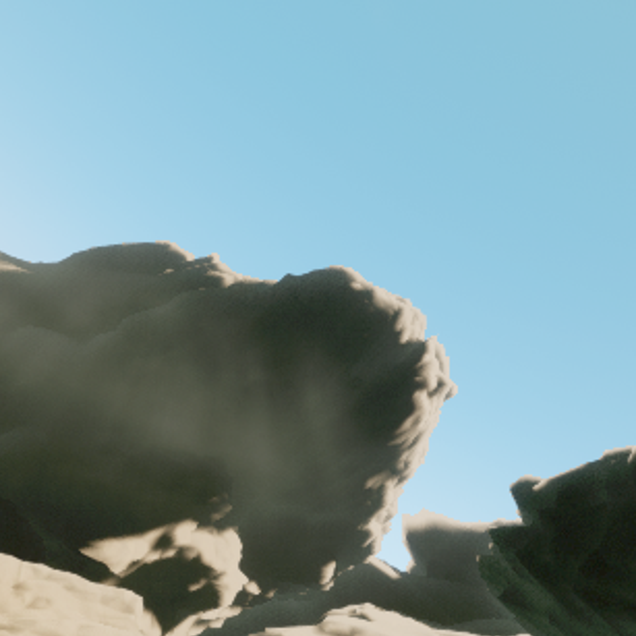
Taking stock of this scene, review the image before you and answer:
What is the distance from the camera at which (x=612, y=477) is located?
11202 millimetres

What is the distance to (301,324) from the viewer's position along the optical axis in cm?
3948

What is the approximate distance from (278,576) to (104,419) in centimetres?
1783

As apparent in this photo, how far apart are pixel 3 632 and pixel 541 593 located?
1092cm

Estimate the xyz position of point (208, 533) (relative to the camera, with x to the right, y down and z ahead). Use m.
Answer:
(-5.99, 11.91, 35.13)

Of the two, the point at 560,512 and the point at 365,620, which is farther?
the point at 365,620

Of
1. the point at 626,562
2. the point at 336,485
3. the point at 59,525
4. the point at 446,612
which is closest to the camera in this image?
the point at 626,562

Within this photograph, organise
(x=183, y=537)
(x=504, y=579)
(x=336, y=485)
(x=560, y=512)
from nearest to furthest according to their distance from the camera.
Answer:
(x=560, y=512), (x=504, y=579), (x=183, y=537), (x=336, y=485)

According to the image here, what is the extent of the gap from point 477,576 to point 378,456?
86.7 ft

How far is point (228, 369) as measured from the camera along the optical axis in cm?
3857

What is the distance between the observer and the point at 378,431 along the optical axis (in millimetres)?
42548

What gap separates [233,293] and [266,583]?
19286 millimetres

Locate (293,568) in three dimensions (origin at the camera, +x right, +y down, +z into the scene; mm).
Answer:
(-1778, 18091, 45706)

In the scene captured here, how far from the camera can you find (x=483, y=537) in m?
63.4

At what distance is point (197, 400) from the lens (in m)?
38.2

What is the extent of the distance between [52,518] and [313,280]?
72.3 ft

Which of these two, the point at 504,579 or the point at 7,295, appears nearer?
the point at 504,579

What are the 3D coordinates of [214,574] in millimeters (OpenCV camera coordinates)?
(-5543, 13876, 34190)

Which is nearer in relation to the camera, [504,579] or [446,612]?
[504,579]

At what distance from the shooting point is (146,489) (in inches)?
1296

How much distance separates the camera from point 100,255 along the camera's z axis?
60527 millimetres

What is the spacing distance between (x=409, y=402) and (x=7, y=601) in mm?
34063

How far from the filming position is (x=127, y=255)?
199ft
